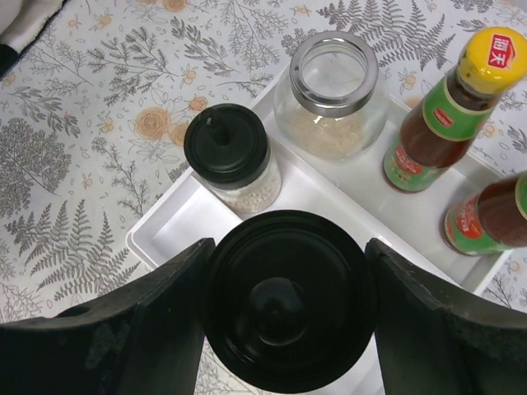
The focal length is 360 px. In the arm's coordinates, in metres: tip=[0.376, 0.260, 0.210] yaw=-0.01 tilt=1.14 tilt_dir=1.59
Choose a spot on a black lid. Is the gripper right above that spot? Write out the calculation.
Black lid: pixel (289, 299)
Spot straight below the gripper: (289, 245)
Gap right in the image ~ 0.002 m
Gap up in the image ~ -0.021 m
Image right, in the arm's axes = (cos(yaw), sin(yaw)) = (cos(-0.01), sin(-0.01)) = (1.000, -0.010)
Image up, in the arm's axes = (-sin(yaw), cos(yaw)) = (0.010, 1.000)
Move = gap right * image right + gap up * image up = 0.002 * (1.000, -0.010) + (-0.021) * (0.010, 1.000) = (0.002, -0.021) m
Goal = tip + move = (0.376, 0.260) + (0.002, -0.021) = (0.378, 0.239) m
Distance to move = sqrt(0.002**2 + (-0.021)**2) = 0.021 m
Lined up (within 0.02 m)? 0.021 >= 0.02, so no
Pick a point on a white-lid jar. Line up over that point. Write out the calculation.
White-lid jar: pixel (330, 99)
Spot straight below the gripper: (289, 245)
Gap right in the image ~ 0.024 m
Gap up in the image ~ 0.123 m
Image right, in the arm's axes = (cos(yaw), sin(yaw)) = (cos(-0.01), sin(-0.01)) = (1.000, -0.010)
Image up, in the arm's axes = (-sin(yaw), cos(yaw)) = (0.010, 1.000)
Move = gap right * image right + gap up * image up = 0.024 * (1.000, -0.010) + 0.123 * (0.010, 1.000) = (0.025, 0.123) m
Goal = tip + move = (0.376, 0.260) + (0.025, 0.123) = (0.401, 0.383) m
Distance to move = sqrt(0.025**2 + 0.123**2) = 0.126 m
Already lined up (within 0.02 m)? 0.126 >= 0.02, so no
